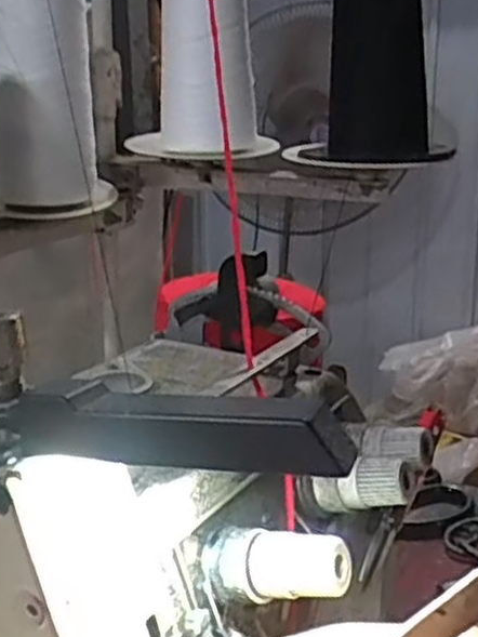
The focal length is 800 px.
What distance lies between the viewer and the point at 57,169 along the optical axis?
583mm

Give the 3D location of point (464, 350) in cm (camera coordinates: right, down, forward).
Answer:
(52.2, 7.5, 190.2)

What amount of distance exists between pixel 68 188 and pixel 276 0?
69.34 inches

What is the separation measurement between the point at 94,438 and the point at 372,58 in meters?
0.489

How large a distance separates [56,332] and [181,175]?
1.351 m

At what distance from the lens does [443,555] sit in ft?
1.932

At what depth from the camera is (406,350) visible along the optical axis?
212.7 centimetres

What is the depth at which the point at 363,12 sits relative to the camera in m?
0.577

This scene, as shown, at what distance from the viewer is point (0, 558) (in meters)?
0.207

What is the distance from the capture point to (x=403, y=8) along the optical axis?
0.589m

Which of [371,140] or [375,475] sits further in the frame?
[371,140]

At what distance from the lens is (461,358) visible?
1.900 m

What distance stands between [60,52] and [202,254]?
1536mm

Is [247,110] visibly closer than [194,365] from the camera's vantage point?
No

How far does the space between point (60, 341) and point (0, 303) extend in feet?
0.852

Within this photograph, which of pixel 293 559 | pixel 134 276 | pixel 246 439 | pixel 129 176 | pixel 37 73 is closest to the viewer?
pixel 246 439

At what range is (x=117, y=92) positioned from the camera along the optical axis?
686 millimetres

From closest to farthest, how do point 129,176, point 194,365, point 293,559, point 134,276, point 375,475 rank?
point 293,559 → point 375,475 → point 194,365 → point 129,176 → point 134,276

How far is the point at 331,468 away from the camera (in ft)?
0.607

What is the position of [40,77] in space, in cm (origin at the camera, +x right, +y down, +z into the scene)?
(-13.9, -16.9, 55.7)

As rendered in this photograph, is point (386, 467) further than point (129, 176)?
No

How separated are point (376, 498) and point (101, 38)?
48.7 centimetres

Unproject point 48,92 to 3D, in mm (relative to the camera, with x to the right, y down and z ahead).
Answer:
(-135, -160, 564)
